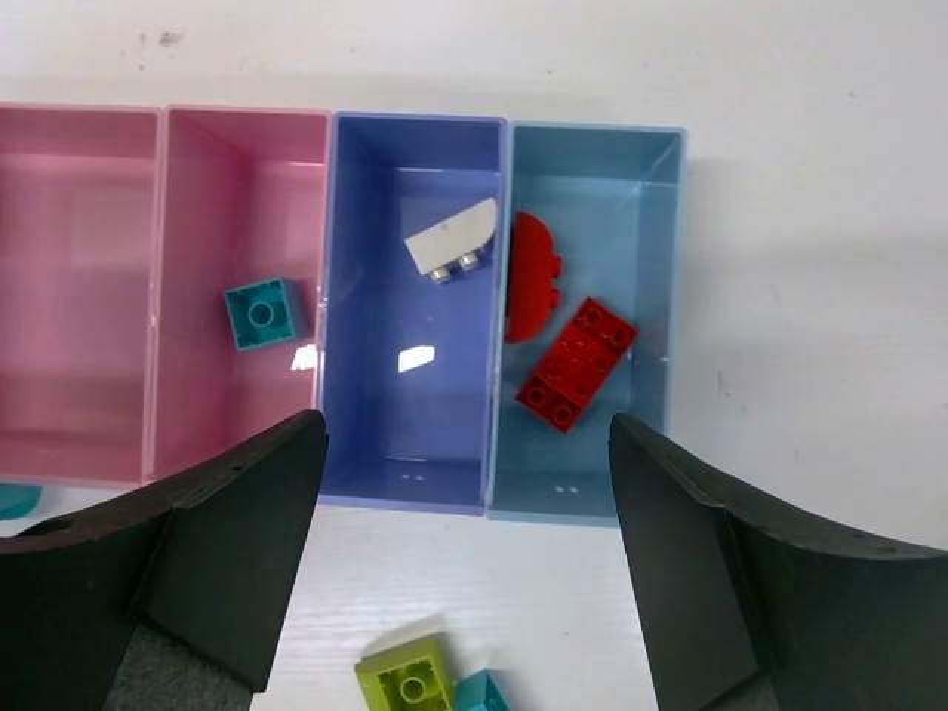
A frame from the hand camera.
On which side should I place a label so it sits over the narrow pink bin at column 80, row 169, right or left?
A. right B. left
B
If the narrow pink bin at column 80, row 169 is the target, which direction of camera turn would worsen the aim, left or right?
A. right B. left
A
